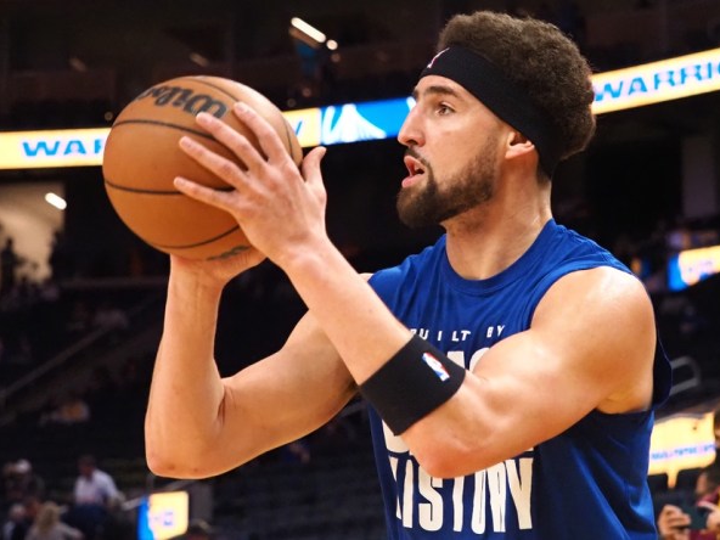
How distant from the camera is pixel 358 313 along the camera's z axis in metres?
2.20

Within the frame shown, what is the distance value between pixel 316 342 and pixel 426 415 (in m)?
0.75

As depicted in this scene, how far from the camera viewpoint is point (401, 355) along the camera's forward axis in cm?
222

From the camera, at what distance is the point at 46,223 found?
26.2 meters

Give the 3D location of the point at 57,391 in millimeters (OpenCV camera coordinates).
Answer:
(-4919, 1971, 22135)

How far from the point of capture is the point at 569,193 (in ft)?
76.9

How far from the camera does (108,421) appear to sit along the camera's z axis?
19.1 metres

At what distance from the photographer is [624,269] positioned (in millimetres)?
2625

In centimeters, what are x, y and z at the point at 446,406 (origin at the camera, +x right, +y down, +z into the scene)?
(14, 23, 222)

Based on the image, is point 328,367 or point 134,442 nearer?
point 328,367

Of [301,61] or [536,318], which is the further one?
[301,61]

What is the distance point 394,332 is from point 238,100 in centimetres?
50

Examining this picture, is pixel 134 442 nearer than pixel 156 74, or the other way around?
pixel 134 442

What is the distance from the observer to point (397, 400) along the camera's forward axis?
2.22m

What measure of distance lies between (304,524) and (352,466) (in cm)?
235

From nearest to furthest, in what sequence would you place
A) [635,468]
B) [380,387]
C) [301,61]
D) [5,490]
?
[380,387] < [635,468] < [5,490] < [301,61]

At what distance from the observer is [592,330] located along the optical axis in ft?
8.01

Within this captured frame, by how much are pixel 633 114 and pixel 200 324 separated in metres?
17.5

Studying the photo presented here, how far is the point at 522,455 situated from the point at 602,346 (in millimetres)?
268

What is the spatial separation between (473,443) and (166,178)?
0.69 meters

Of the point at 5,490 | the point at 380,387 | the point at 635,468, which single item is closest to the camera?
the point at 380,387

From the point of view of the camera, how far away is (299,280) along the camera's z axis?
2219 millimetres

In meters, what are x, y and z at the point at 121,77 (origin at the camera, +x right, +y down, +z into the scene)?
(-4.58, -3.69, 26.02)
